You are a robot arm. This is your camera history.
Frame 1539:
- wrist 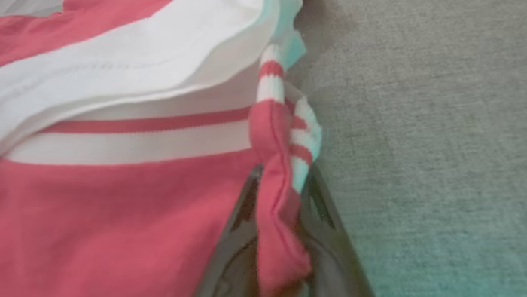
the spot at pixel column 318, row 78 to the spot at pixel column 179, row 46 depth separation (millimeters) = 28
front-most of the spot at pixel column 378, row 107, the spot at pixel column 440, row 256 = spot at pixel column 440, row 256
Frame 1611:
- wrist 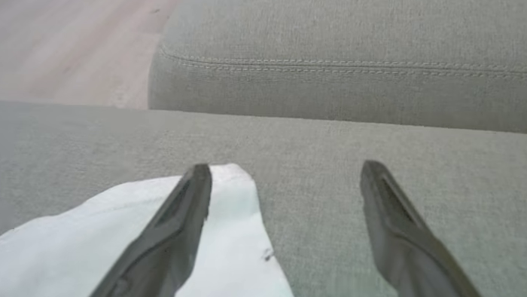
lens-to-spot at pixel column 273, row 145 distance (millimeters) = 214
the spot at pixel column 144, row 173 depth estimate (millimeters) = 206
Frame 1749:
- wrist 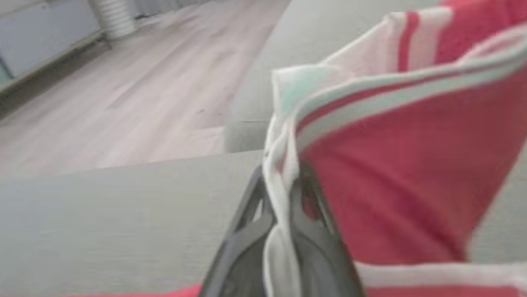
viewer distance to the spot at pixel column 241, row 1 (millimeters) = 3290
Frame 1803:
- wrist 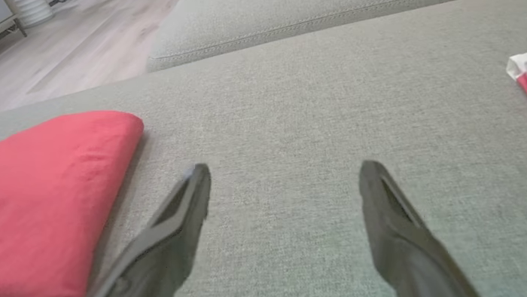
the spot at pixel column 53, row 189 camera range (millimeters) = 214
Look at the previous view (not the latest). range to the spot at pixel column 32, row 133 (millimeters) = 1774
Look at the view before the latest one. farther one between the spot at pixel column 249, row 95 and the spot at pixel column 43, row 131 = spot at pixel column 43, row 131
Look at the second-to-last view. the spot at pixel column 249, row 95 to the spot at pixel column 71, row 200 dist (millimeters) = 299
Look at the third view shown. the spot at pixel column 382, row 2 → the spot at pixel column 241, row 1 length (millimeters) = 2793
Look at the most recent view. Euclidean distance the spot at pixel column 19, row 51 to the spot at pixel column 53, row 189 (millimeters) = 2777
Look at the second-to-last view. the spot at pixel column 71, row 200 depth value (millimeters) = 380
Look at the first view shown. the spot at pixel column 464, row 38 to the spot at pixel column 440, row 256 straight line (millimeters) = 92
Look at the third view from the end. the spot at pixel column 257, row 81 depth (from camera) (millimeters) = 363
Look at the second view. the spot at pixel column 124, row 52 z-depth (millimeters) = 1055
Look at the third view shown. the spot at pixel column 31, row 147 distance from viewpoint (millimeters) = 1620
